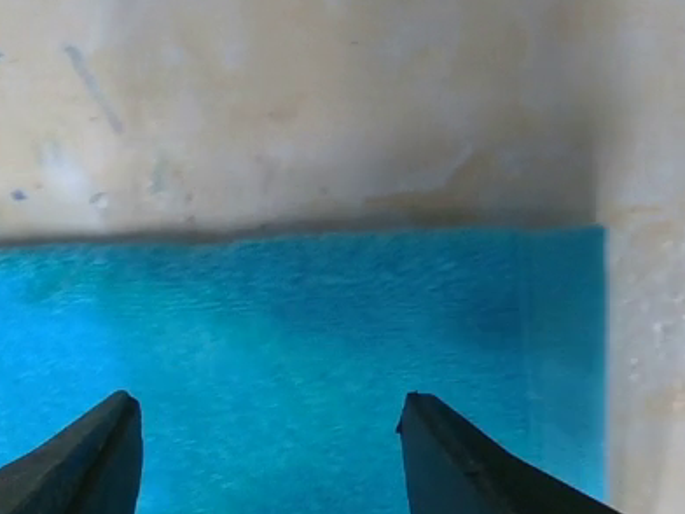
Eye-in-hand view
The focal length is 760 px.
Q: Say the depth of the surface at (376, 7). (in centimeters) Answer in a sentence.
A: In camera coordinates, the surface at (376, 7) has a depth of 15.8 cm.
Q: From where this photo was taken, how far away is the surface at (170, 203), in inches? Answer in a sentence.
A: Seen from the camera, the surface at (170, 203) lies at a depth of 7.3 in.
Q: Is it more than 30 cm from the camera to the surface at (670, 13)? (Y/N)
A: N.
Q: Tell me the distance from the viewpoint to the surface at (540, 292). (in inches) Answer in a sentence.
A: The camera is separated from the surface at (540, 292) by 6.4 in.
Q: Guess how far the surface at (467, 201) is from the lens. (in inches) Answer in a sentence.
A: From the viewpoint of this photo, the surface at (467, 201) is 6.5 in away.
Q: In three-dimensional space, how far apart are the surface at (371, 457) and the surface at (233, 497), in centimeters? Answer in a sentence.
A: The distance from the surface at (371, 457) to the surface at (233, 497) is 4.2 cm.
